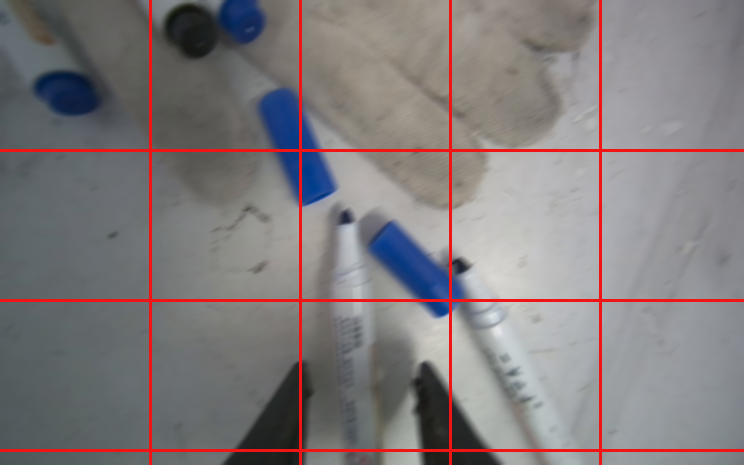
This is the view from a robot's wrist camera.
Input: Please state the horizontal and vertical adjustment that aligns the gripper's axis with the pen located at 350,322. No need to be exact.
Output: For a straight-on approach to the pen located at 350,322, shift the end effector 4 millimeters to the left and 22 millimeters up.
